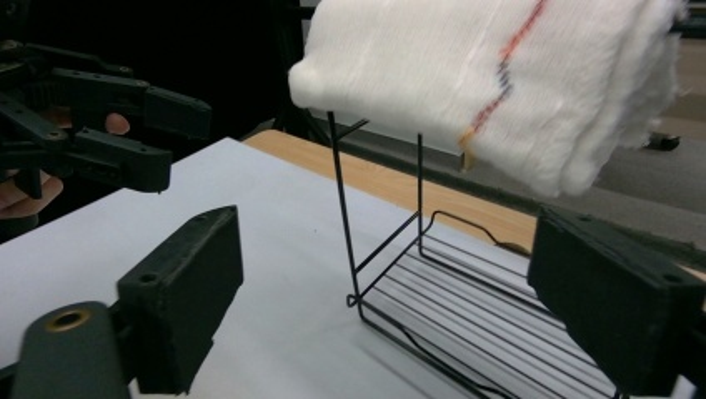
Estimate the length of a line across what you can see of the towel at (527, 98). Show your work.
Physical span: about 16.6 cm
Opposite edges: (292, 98), (675, 98)
Apparent span = 675 - 292 = 383 px
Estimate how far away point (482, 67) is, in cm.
12.7
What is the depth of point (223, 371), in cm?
31.7
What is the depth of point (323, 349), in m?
0.325
